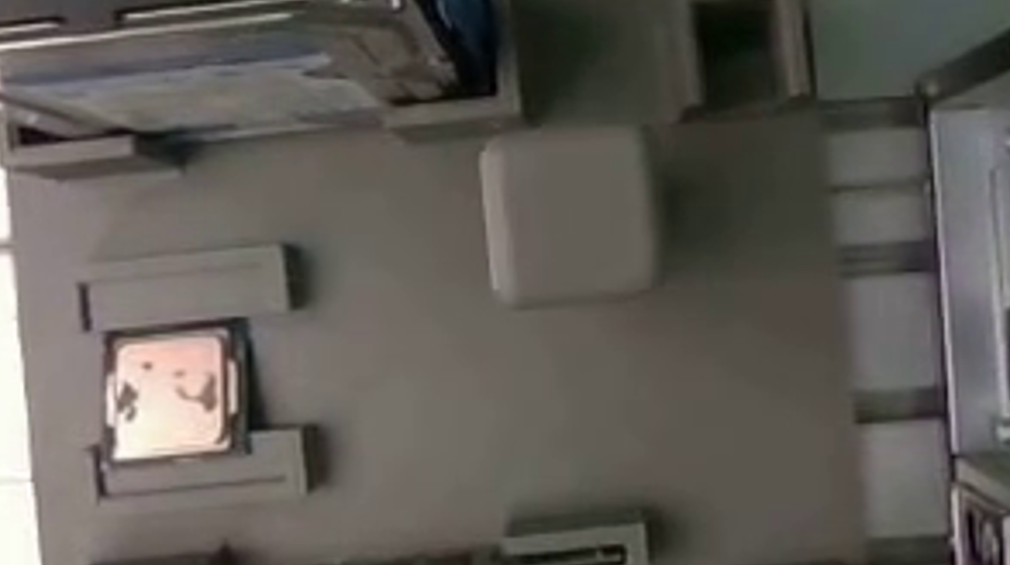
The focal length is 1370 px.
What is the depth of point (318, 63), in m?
0.265
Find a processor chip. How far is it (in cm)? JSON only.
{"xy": [170, 384], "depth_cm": 35.2}
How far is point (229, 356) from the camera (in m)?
0.355
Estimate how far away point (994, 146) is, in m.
0.355
